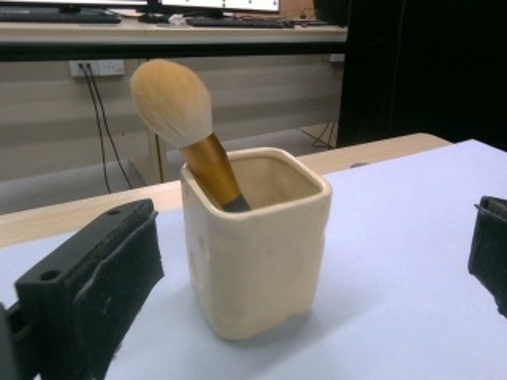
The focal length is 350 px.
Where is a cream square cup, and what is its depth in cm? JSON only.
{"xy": [255, 247], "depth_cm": 19.6}
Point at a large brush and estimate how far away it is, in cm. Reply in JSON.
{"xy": [171, 97], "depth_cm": 19.0}
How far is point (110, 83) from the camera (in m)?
1.233
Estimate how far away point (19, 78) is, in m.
1.082
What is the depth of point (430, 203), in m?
0.422
